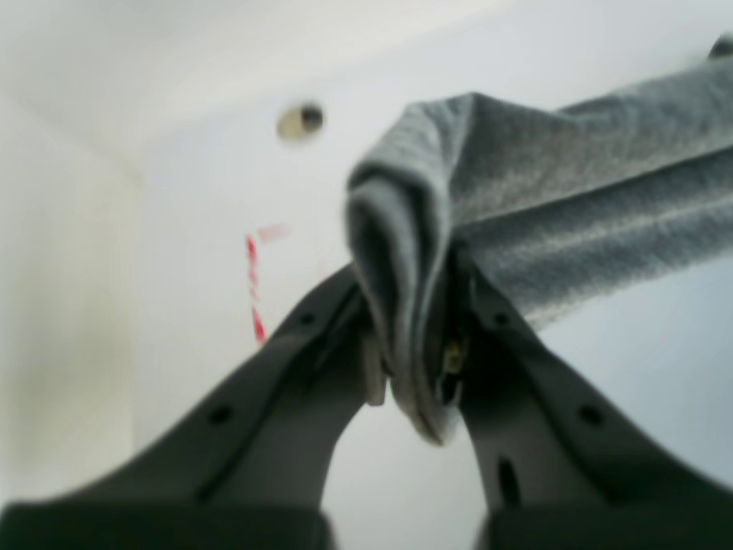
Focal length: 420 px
the point at (x=161, y=347) depth from viewpoint:
47.7 cm
the point at (x=114, y=430) vs the point at (x=427, y=39) nearer camera:
The point at (x=427, y=39)
the point at (x=118, y=375) depth from viewpoint:
66.9 cm
the point at (x=441, y=95) vs the point at (x=124, y=440) nearer:
The point at (x=441, y=95)
viewer distance to the point at (x=208, y=70):
61.8 cm
true distance the point at (x=124, y=440) to the point at (x=161, y=347):
28.0 cm
